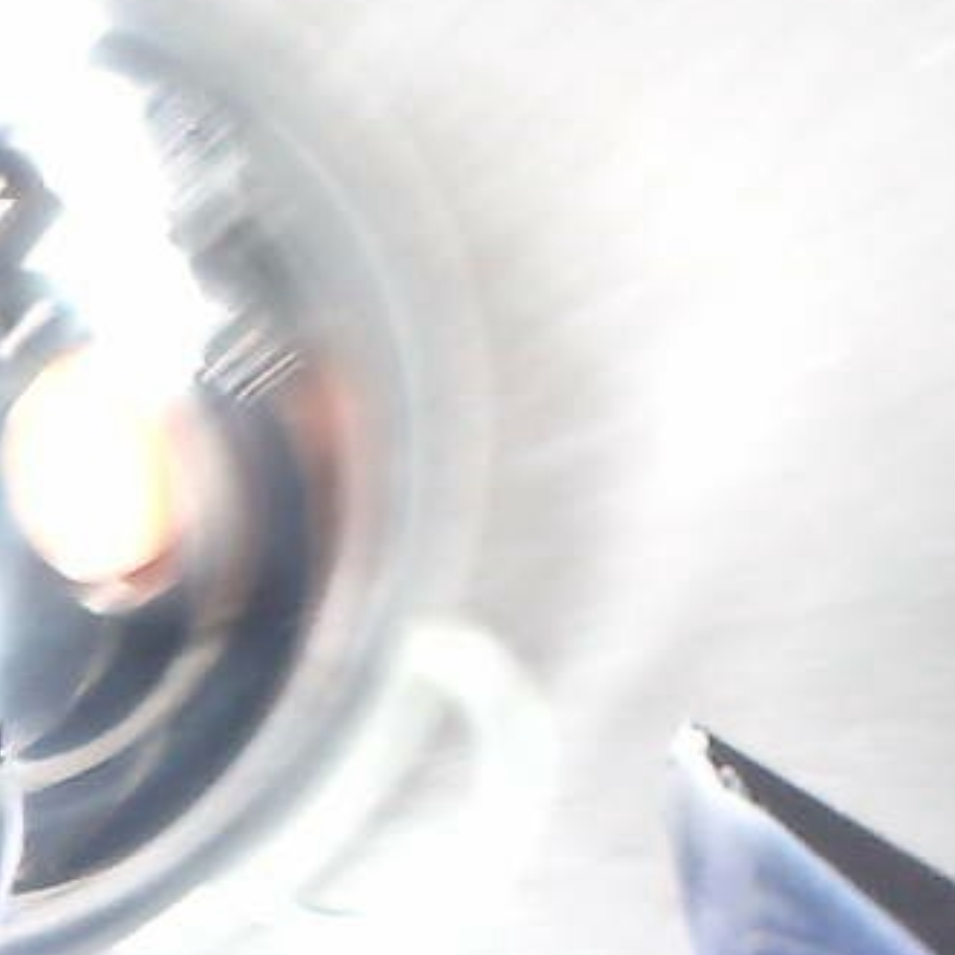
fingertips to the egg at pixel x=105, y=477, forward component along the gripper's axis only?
250 mm
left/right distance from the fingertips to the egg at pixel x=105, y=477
70 mm left
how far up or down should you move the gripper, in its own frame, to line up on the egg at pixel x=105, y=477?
60 mm down
